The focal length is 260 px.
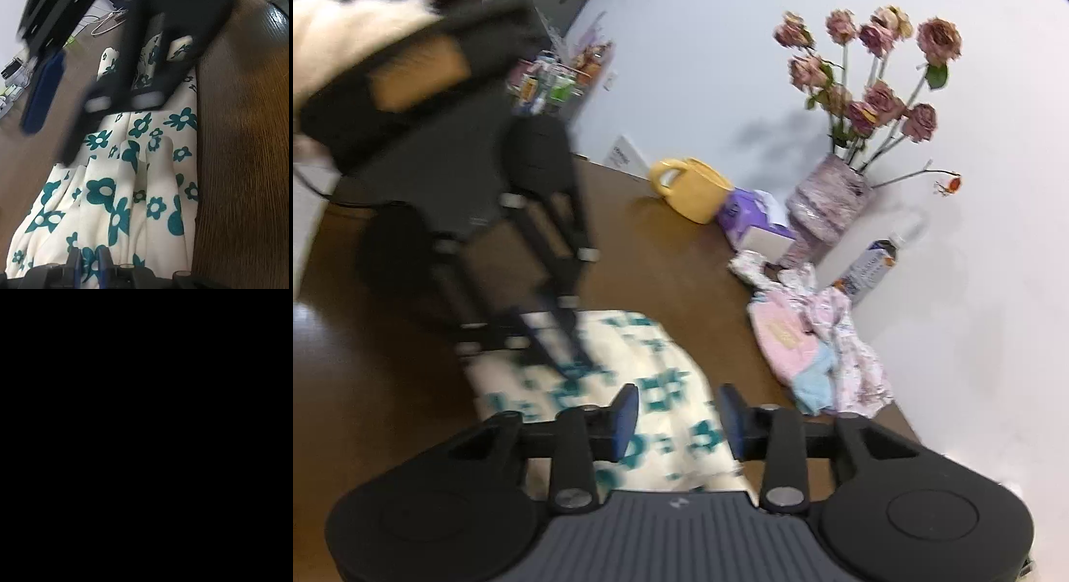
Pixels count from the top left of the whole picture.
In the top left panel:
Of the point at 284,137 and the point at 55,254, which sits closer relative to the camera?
the point at 55,254

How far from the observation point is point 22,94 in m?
0.734

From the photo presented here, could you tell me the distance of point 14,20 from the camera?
853 millimetres

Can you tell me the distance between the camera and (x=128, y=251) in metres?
0.143

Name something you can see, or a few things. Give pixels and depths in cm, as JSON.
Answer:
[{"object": "floral skirt", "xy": [126, 193], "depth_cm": 17.0}, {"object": "wooden table", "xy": [283, 186], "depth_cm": 15.4}]

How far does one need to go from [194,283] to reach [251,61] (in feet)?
0.837

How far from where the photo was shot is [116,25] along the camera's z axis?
70.7 cm

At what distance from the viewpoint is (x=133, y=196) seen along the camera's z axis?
0.562 ft

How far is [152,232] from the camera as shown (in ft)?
0.460

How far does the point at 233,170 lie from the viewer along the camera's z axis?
0.182 m

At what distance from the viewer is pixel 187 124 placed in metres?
0.223

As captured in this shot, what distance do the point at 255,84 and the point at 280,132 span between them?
7.3cm

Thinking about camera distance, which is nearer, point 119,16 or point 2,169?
point 2,169

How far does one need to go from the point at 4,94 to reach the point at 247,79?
28.55 inches

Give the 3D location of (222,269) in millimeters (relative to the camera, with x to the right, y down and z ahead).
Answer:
(48, 69, 135)

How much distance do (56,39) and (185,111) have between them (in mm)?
134

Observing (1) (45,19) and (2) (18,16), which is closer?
(1) (45,19)

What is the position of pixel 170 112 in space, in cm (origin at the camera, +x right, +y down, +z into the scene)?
(2.5, -3.1, 24.7)
